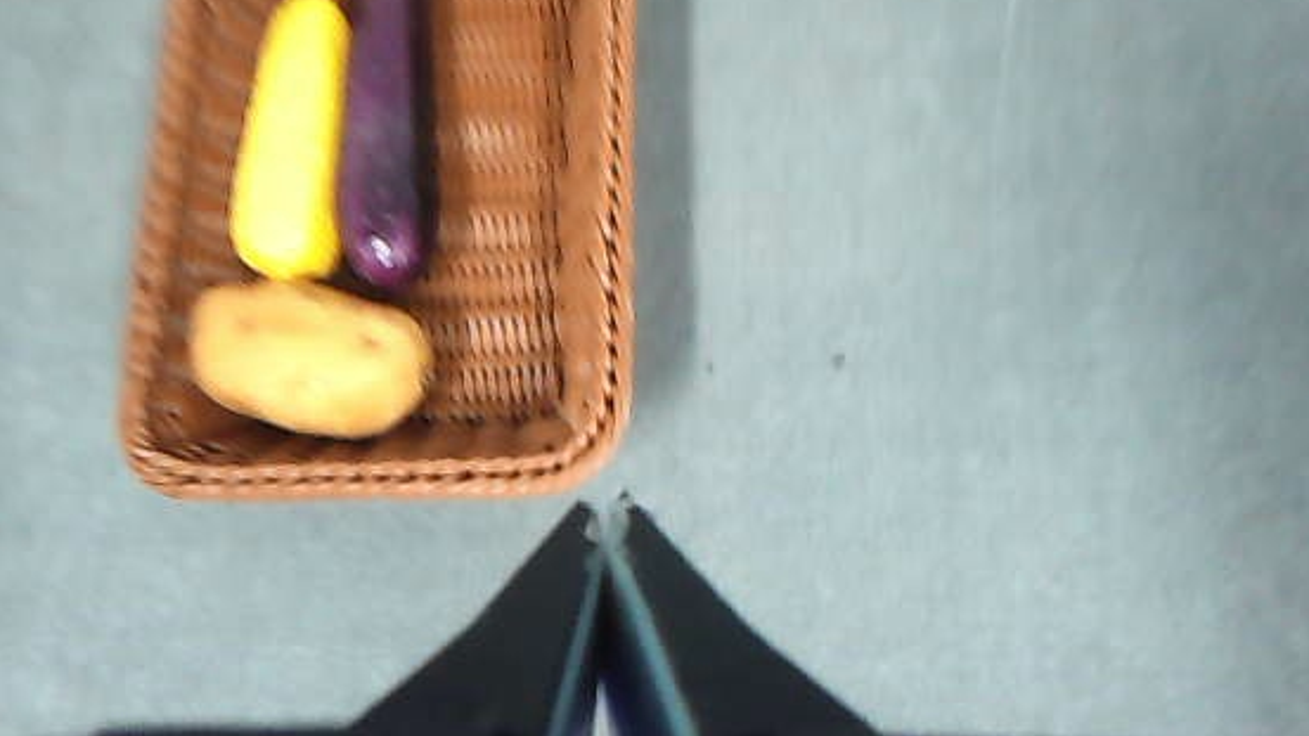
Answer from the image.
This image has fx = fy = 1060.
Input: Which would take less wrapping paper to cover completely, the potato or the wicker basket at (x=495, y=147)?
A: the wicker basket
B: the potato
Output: B
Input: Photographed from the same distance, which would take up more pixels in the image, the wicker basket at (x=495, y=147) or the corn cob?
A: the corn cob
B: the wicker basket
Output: B
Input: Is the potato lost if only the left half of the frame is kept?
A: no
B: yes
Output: A
